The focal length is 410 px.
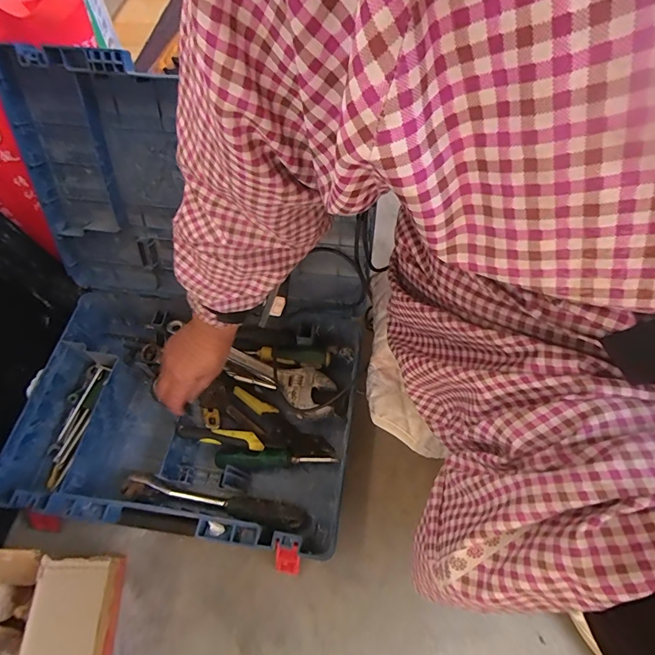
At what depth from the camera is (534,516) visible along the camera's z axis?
0.764 feet

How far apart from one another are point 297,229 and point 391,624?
0.493m

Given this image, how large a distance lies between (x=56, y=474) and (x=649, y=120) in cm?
71.7

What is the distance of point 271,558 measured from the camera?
542mm

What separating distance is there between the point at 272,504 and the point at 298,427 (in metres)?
0.116

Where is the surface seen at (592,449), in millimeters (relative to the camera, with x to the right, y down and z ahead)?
(154, 71, 235)

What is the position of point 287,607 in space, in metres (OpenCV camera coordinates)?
(-0.051, 0.355, 0.518)

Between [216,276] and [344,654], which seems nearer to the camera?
[216,276]

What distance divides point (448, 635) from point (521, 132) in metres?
0.580

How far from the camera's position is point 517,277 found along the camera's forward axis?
17.4 centimetres

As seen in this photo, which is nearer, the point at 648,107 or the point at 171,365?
the point at 648,107

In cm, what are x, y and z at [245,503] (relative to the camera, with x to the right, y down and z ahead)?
(-11.1, 23.7, 54.9)

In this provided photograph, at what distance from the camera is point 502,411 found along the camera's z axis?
296mm

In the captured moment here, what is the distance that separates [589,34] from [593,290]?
90 millimetres

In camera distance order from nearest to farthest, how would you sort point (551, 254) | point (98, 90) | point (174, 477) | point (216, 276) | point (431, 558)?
point (551, 254)
point (431, 558)
point (216, 276)
point (98, 90)
point (174, 477)

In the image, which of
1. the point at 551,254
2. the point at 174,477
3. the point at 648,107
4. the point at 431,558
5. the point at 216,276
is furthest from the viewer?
the point at 174,477

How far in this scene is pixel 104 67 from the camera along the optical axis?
447 millimetres

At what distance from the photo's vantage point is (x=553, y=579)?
0.223 m

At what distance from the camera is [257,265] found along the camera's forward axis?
1.301ft

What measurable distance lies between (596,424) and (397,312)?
0.668ft

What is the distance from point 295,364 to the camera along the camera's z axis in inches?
24.99

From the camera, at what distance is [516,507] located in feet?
0.797
